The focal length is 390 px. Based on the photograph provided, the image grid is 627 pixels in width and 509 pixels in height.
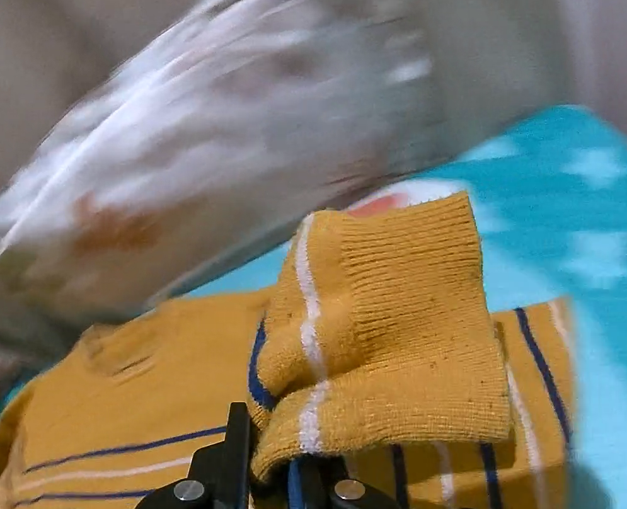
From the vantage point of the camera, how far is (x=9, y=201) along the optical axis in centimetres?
29.3

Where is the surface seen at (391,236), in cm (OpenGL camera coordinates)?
(2.0, 0.5, -10.0)

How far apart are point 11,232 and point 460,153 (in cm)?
45.1

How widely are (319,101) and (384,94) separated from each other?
0.195ft

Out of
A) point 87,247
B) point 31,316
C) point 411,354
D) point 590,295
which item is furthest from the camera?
point 31,316

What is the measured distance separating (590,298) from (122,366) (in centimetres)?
41.4

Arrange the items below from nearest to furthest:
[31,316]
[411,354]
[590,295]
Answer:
1. [411,354]
2. [590,295]
3. [31,316]

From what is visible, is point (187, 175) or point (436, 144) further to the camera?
point (436, 144)

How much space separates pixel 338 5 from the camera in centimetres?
25.1

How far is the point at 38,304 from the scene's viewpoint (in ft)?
1.16

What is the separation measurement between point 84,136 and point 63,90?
2.05 inches

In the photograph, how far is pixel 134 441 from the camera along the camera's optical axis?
0.897 ft

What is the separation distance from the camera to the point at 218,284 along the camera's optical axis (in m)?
0.37

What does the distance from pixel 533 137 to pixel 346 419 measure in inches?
14.58

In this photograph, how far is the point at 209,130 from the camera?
283 mm

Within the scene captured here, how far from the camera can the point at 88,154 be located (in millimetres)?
281

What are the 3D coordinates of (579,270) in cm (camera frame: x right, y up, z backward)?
(19.2, -0.4, -23.0)

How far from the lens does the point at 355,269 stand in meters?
0.10

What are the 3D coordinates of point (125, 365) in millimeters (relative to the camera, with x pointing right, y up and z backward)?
(-187, -109, -343)

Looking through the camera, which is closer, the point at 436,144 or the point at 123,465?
the point at 123,465

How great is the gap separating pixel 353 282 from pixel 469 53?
0.32 meters

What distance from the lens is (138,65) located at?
0.28 meters
